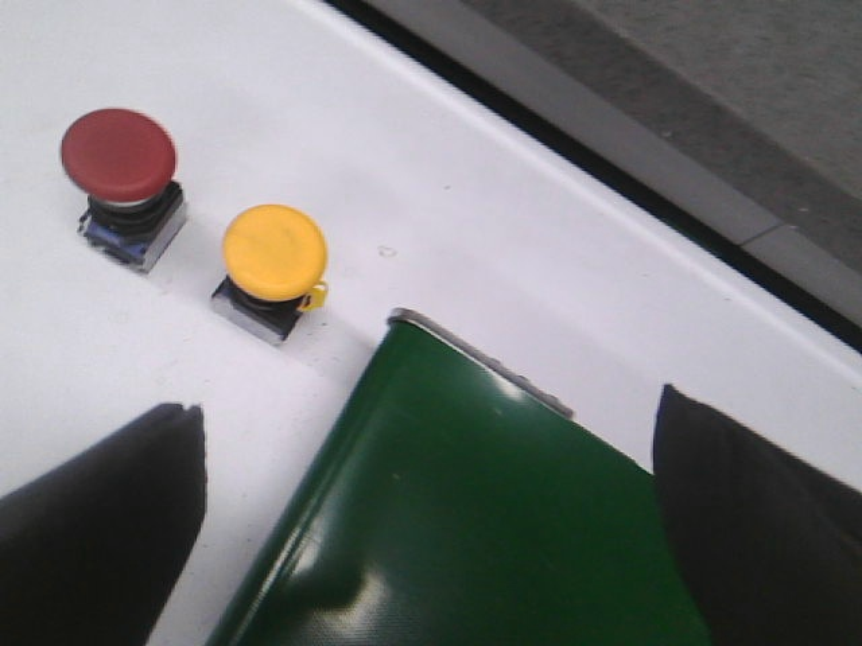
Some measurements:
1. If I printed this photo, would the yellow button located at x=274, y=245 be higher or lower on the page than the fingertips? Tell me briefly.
In the photo, the yellow button located at x=274, y=245 appears higher than the fingertips.
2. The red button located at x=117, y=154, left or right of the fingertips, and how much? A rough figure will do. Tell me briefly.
About 4 inches left, I think.
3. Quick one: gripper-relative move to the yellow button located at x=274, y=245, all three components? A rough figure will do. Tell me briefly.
2 inches left, 0 inches up and 5 inches forward from the fingertips.
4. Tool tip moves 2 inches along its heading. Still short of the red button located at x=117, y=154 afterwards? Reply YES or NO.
YES
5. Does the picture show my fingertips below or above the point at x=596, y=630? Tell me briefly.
The fingertips appear above the point at x=596, y=630 in the picture.
